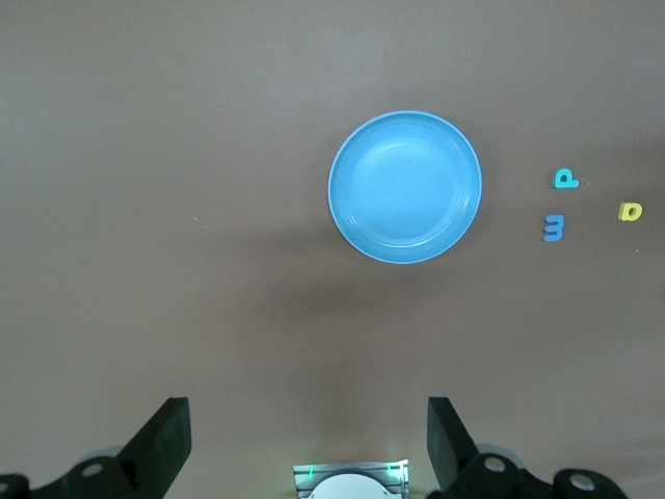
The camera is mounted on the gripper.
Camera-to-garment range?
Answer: No garment in view, so I can't say.
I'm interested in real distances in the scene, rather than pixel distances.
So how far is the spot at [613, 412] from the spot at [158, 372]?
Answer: I get 72.1 cm.
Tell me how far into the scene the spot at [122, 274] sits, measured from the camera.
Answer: Estimated at 58.2 cm.
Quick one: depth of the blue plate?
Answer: Depth: 53.3 cm.
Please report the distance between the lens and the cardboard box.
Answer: I can't spot any cardboard box.
